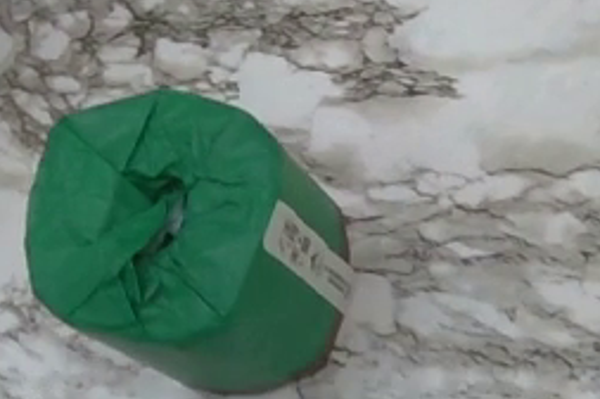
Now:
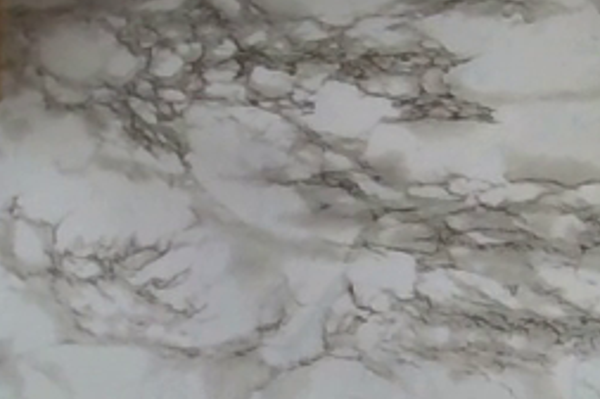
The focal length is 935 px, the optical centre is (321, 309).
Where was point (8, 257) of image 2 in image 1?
out of view
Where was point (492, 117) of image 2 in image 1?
[454, 90]
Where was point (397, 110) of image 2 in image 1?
[339, 87]
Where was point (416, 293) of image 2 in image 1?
[397, 326]
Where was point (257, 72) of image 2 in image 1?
[162, 47]
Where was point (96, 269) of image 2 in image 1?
[13, 320]
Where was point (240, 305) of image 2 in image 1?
hidden
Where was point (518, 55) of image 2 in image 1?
[474, 5]
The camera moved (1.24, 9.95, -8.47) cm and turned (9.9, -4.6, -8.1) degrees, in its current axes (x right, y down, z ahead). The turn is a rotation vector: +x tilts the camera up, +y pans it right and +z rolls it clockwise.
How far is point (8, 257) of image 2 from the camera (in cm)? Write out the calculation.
In image 1: out of view, so can't triangulate
Depth by eye ≈ 63.2 cm
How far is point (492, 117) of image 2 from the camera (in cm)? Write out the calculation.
In image 1: (454, 90)
Lens distortion: small
With the camera's turn undone = (454, 90) rotated by (-9.9, 4.6, 8.1) degrees = (546, 279)
Disparity in y = 279 - 117 = 162 px
Pixels from centre = 279 - 309 = -30 px
Depth = (focal length × move down - pixels from centre × move ahead) / disparity = (935 × 9.95 - (-30) × (-8.47)) / 162 = (9303.25 - 254.1) / 162 = 9049.15 / 162 = 55.9 cm
